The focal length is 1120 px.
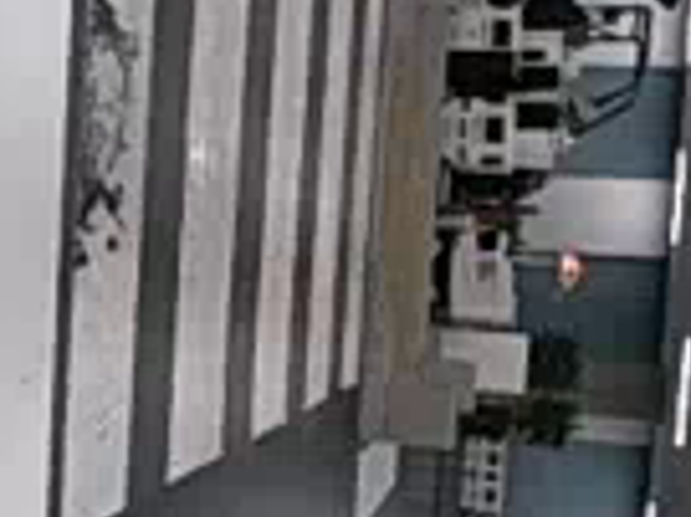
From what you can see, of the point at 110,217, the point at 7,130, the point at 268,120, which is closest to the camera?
the point at 7,130

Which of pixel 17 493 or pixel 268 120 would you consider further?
pixel 268 120

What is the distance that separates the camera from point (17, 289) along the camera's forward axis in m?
0.513

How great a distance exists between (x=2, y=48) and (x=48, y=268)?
0.114m

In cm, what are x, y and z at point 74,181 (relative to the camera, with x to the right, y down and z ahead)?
(-58.7, -16.4, 235.6)

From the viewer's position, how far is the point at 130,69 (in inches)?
104.83

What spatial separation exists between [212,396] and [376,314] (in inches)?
132.44

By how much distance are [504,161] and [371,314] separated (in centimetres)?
301.0

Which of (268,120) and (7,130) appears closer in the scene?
(7,130)

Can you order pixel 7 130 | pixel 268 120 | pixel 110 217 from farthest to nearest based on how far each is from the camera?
pixel 268 120 → pixel 110 217 → pixel 7 130

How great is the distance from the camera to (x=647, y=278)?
1267.8cm

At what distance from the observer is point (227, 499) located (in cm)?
375.7

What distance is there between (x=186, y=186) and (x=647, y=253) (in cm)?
1022.0

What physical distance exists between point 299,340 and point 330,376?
0.833 meters

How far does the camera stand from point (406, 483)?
30.385 feet

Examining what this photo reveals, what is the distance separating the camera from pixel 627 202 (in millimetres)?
12652

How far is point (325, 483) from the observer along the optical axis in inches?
221.07

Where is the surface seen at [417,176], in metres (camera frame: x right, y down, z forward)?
(0.439, -0.525, 7.457)

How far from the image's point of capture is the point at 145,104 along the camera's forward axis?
9.136 ft

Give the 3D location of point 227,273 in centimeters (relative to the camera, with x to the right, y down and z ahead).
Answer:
(-39.0, 5.3, 358.4)

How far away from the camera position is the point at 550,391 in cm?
1264.5

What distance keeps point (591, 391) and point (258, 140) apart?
9654mm
